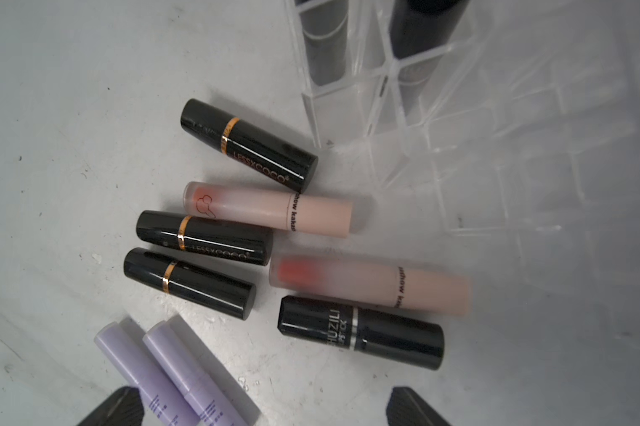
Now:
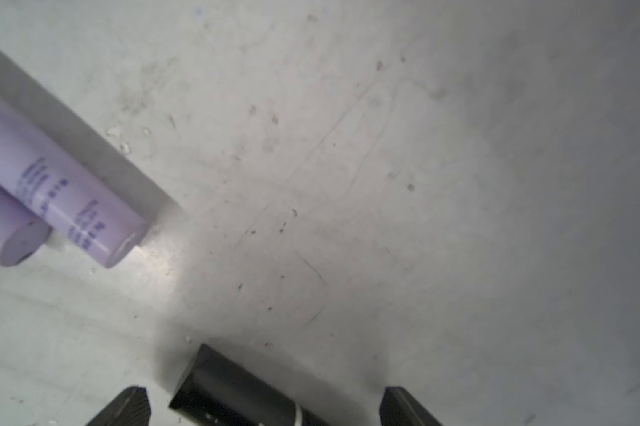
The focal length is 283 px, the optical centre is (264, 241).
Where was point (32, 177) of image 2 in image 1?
[209, 410]
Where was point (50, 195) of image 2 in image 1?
[215, 420]
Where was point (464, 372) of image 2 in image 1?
out of view
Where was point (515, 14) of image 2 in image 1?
[437, 366]
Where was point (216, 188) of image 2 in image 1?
[288, 417]
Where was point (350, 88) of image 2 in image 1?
[358, 383]
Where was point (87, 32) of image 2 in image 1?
[238, 339]
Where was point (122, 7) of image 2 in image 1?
[255, 333]
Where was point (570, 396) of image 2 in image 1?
out of view
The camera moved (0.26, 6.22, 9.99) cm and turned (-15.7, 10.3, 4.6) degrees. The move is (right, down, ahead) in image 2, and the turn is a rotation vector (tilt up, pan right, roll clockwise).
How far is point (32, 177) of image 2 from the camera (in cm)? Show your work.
In image 1: (209, 410)
Lens distortion: small, but non-square pixels can throw off triangulation
Depth ≈ 7.1 cm
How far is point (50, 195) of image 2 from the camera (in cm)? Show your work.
In image 1: (215, 420)
Lens distortion: small, but non-square pixels can throw off triangulation
Depth ≈ 7.1 cm
